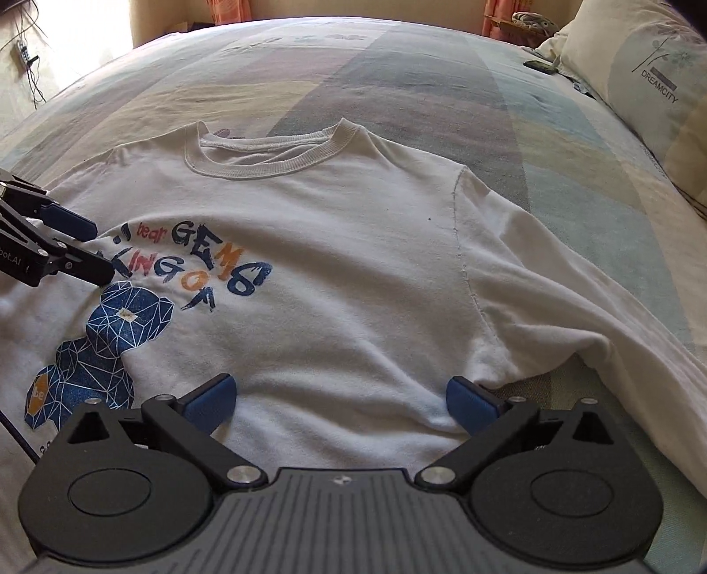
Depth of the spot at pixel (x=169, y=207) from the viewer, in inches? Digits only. 8.6
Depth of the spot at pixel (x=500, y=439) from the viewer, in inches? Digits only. 2.6
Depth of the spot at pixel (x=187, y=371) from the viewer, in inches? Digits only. 5.7
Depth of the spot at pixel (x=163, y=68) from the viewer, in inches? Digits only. 20.1
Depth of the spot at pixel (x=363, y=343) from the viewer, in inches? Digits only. 5.9
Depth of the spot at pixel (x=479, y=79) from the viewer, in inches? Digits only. 15.8
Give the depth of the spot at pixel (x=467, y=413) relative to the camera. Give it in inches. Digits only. 4.4
